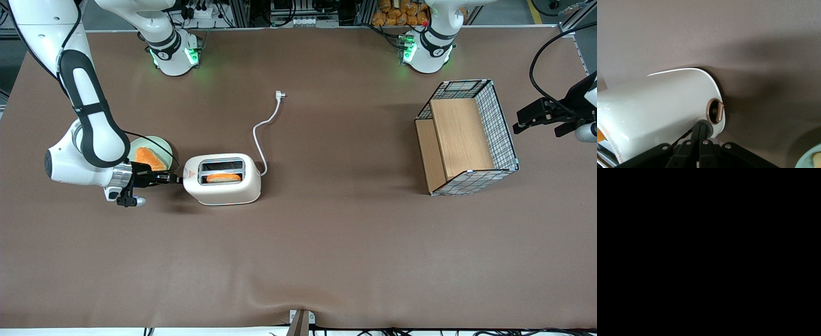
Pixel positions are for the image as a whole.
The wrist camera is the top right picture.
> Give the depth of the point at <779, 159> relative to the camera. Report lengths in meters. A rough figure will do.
0.22 meters
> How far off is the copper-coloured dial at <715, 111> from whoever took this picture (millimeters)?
203 millimeters
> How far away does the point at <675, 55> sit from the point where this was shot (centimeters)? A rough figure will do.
28 centimeters
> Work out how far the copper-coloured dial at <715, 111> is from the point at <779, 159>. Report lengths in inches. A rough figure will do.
5 inches
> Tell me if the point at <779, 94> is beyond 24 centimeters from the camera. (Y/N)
N
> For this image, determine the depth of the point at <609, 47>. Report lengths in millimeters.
433 millimeters
